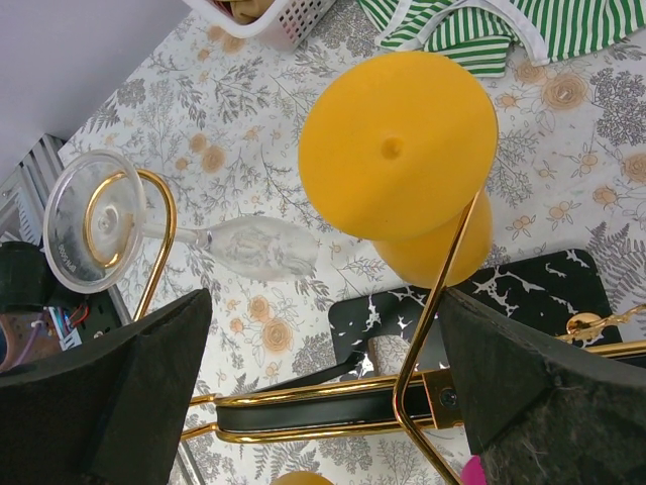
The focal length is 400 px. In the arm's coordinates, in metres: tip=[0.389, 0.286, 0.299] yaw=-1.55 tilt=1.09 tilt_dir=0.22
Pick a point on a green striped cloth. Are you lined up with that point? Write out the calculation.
Green striped cloth: at (474, 32)
Going straight down, the gripper lands at: (426, 310)
Gap right in the image ~ 0.067 m
Gap up in the image ~ 0.288 m
Image right, in the arm's axes = (cos(yaw), sin(yaw)) = (cos(-1.55), sin(-1.55)) = (0.021, -1.000)
Image up, in the arm's axes = (-sin(yaw), cos(yaw)) = (1.000, 0.021)
Move = gap right * image right + gap up * image up = 0.067 * (0.021, -1.000) + 0.288 * (1.000, 0.021) = (0.289, -0.061) m
Target = tip + move = (0.389, 0.286) + (0.289, -0.061) = (0.678, 0.225) m
Length of the move = sqrt(0.289**2 + (-0.061)**2) = 0.295 m
Lined up (within 0.02 m)? 0.295 >= 0.02, so no
